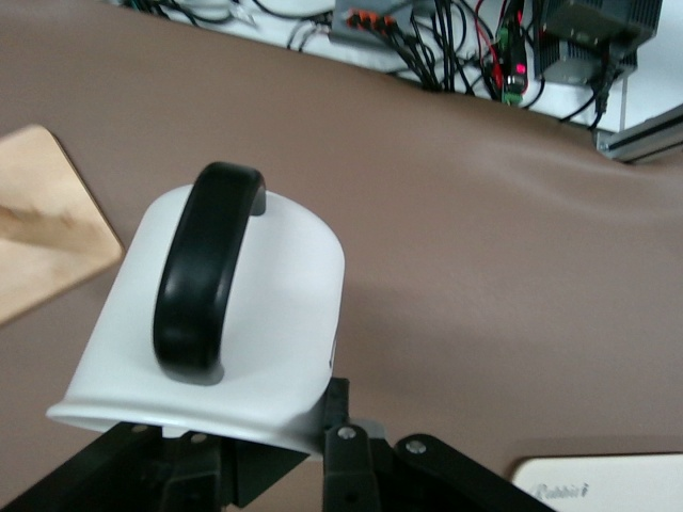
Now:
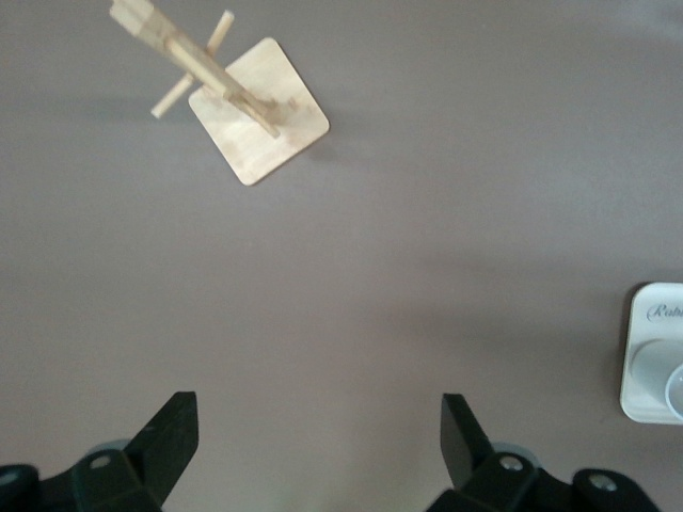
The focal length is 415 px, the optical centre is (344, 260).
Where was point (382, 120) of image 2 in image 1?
hidden
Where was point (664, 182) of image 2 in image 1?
[531, 338]
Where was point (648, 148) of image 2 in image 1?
[512, 299]
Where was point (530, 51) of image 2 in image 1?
[385, 183]
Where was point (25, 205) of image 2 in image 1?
out of view
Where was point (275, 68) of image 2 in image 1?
[44, 168]
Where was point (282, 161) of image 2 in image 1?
[39, 299]
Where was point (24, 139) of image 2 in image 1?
out of view
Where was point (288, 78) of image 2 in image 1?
[63, 183]
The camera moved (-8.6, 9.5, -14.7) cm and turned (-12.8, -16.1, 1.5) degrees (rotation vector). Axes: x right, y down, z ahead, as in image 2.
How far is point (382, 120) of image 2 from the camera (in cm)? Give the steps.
Same point in image 1: hidden, so can't triangulate
Depth by eye ~ 61.3 cm
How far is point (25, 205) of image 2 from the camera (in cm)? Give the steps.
Same point in image 1: out of view, so can't triangulate
Depth by eye ~ 66.6 cm
